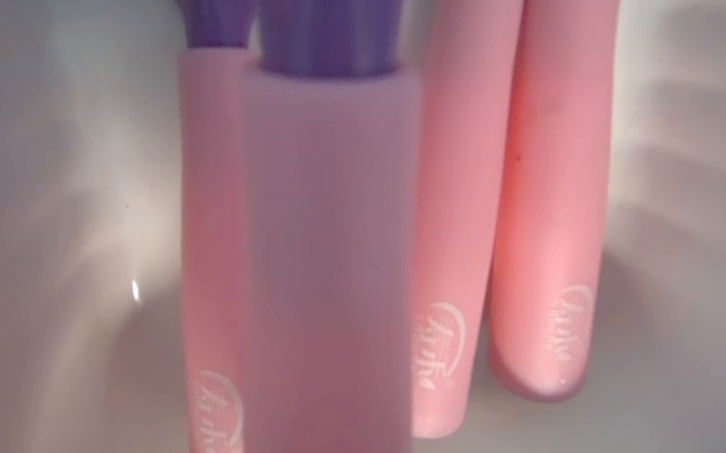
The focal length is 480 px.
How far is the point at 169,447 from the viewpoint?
0.128 m

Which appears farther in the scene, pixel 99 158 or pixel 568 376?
pixel 568 376

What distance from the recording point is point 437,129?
0.355 ft

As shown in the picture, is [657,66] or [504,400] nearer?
[657,66]

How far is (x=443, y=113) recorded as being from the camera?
10.7 cm

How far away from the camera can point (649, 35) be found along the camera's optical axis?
0.120 m

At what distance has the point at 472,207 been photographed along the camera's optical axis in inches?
4.42

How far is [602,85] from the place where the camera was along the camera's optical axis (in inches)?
4.21

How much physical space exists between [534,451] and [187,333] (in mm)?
96

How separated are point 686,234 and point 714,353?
25 mm

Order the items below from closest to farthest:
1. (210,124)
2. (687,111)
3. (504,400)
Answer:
(210,124), (687,111), (504,400)

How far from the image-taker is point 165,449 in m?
0.127

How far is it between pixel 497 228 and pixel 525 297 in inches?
0.67

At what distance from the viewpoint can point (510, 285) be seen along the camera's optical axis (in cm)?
12.2

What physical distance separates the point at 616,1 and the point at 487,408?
0.102m

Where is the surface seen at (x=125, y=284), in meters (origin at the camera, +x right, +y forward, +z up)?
(-0.063, 0.124, -0.014)

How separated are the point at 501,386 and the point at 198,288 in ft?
0.284

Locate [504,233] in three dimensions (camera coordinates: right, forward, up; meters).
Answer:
(0.033, 0.119, -0.001)

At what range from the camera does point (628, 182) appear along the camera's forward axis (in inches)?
5.27

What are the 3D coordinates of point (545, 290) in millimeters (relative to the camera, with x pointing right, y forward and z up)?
(43, 120, -14)

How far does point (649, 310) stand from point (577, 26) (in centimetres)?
7.2

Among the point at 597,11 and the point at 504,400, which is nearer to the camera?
the point at 597,11

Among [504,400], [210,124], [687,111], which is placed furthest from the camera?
[504,400]
